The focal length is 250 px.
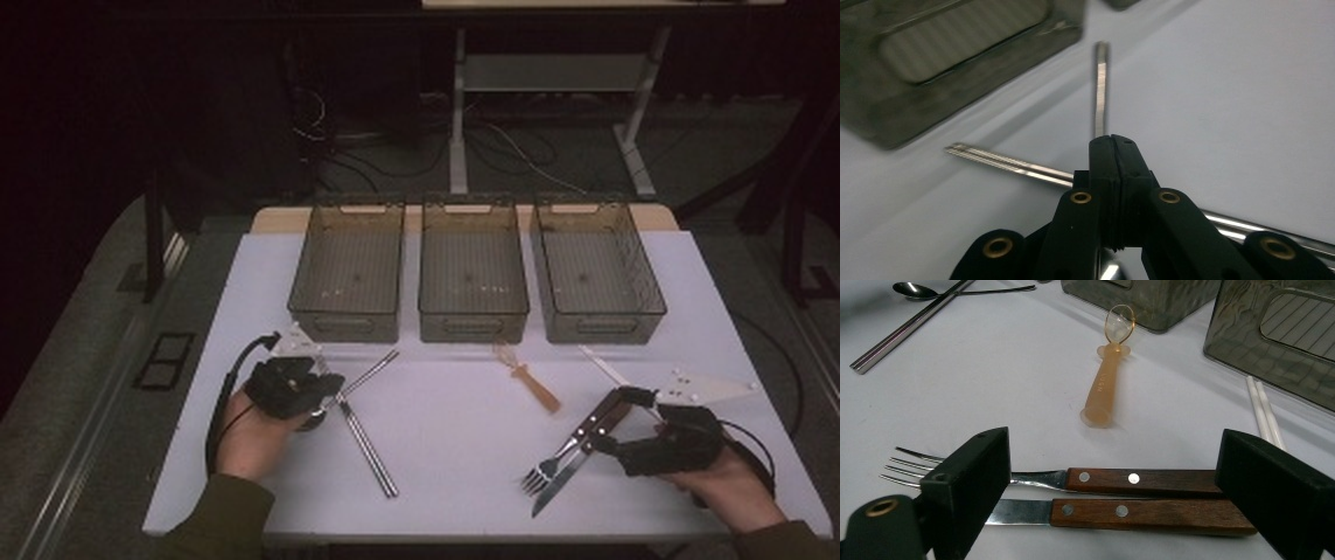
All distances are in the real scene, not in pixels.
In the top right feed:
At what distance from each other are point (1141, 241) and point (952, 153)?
0.118 meters

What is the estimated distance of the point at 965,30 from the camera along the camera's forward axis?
0.388ft

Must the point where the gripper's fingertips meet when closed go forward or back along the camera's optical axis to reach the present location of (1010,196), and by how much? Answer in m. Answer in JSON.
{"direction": "forward", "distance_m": 0.023}

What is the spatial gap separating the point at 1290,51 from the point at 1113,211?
209 millimetres

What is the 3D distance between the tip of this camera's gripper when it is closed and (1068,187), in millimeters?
38

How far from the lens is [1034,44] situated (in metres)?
0.155

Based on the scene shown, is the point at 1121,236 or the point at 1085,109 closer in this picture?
the point at 1121,236

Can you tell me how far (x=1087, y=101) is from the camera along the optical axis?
16.5 cm

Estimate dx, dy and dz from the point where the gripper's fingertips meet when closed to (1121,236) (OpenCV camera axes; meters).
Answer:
(0.001, 0.023, -0.034)

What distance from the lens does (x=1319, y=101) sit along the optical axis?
175 millimetres

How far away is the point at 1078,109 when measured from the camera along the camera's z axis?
16.2 centimetres

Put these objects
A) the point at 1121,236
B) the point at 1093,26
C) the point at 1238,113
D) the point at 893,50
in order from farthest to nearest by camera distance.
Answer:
the point at 1093,26, the point at 1238,113, the point at 893,50, the point at 1121,236

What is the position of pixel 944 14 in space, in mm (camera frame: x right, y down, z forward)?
(-60, -53, 106)

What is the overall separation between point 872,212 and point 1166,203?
5.75 inches

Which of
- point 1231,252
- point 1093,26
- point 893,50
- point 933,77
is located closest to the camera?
point 1231,252

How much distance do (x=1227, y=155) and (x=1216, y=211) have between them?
1.44 inches

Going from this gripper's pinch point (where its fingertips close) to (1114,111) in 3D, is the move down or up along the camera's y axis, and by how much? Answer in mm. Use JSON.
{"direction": "up", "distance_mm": 26}

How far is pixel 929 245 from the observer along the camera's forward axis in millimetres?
124

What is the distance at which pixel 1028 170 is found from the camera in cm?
14.3

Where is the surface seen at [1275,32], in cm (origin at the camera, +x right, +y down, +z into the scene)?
(15.1, -8.7, 20.3)

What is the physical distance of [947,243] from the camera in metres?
0.125

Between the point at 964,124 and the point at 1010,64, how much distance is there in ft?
0.149

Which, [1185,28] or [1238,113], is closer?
[1238,113]

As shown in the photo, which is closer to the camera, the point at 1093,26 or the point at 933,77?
the point at 933,77

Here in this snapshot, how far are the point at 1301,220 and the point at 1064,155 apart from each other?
137mm

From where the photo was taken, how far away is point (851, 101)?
10.6cm

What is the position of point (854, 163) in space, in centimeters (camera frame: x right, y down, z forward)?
(-12.8, 1.3, 13.9)
